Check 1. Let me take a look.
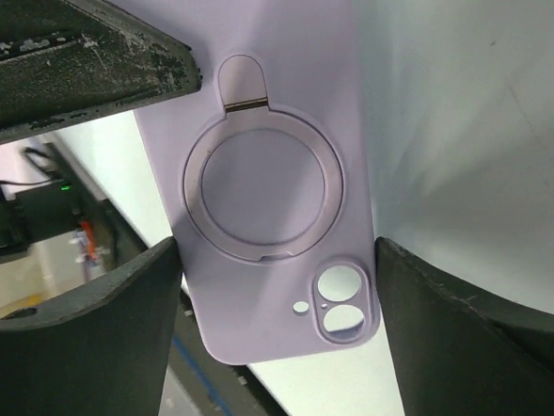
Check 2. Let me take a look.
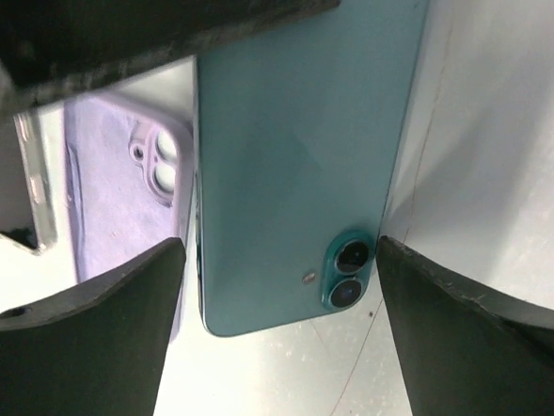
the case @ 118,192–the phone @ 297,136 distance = 13 cm
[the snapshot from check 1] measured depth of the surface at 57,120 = 11 cm
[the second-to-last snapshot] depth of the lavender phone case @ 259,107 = 12 cm
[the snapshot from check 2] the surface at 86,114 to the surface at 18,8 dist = 14 cm
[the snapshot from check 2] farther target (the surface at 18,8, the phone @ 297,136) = the phone @ 297,136
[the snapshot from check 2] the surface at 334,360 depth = 20 cm
